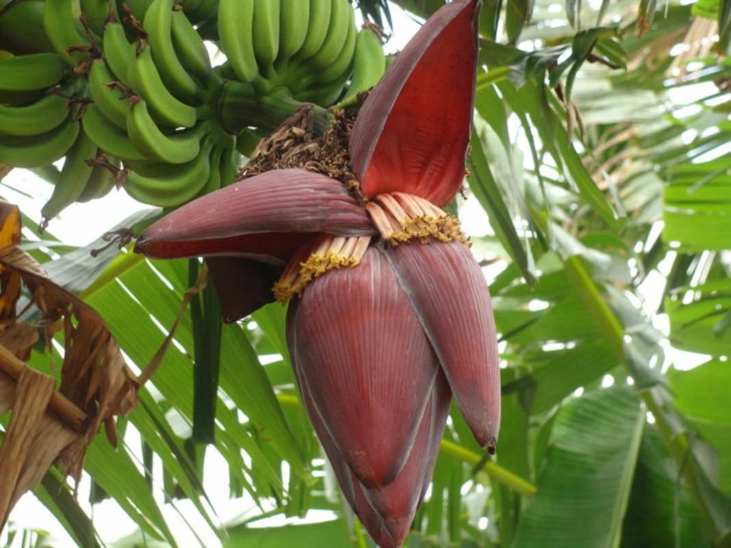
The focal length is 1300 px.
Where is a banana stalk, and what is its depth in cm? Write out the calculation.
Position in the image: (259, 109)
Edges: (217, 105), (326, 113)
Size in the image = √((326 − 217)² + (113 − 105)²) = 109 px
Physical size ≈ 10.4 cm
Distance = focal length × physical size / size in the image = 1300 × 10.4 / 109 = 124.0 cm
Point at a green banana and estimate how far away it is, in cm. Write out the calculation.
Position in the image: (71, 176)
Edges: (46, 220), (89, 138)
Size in the image = √((89 − 46)² + (220 − 138)²) = 93 px
Physical size ≈ 9.8 cm
Distance = focal length × physical size / size in the image = 1300 × 9.8 / 93 = 137.0 cm
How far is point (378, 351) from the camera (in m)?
0.989
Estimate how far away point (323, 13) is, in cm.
128.6
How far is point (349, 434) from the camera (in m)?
0.981
